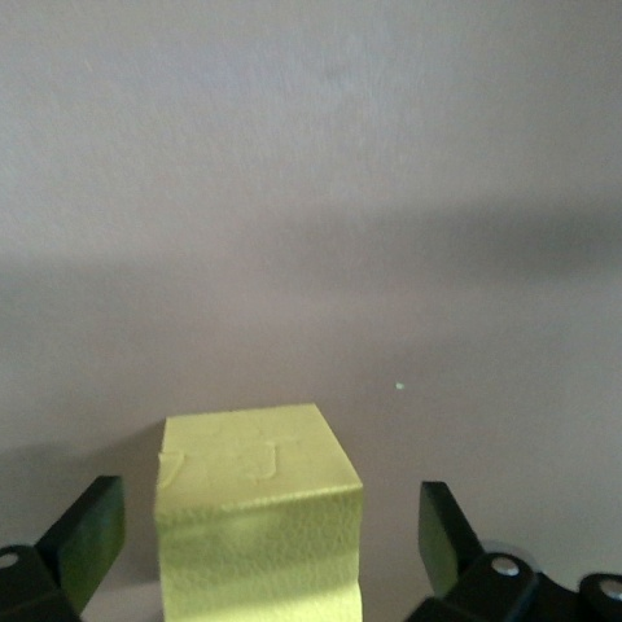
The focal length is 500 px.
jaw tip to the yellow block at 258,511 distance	26 mm
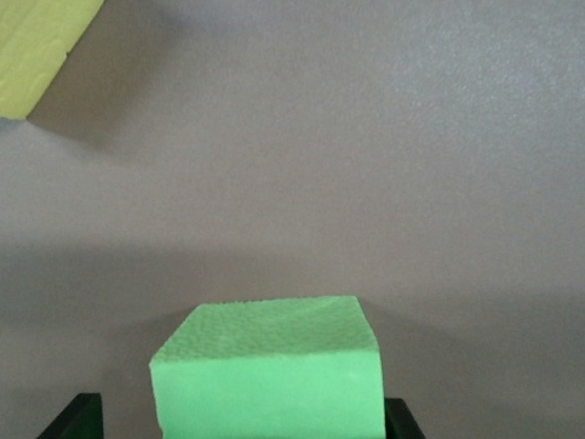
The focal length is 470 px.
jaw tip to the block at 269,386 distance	56 mm
